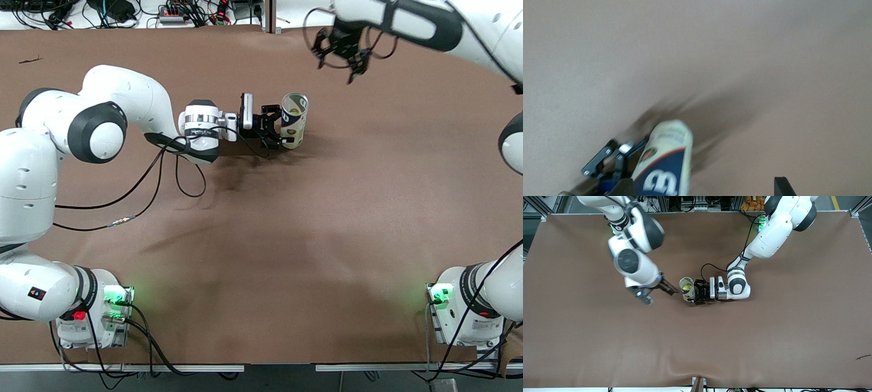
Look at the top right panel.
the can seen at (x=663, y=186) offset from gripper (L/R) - Left 4.9 cm.
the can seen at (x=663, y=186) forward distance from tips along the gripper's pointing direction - 8.1 cm.
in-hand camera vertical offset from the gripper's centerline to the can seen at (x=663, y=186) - Down 4.5 cm.
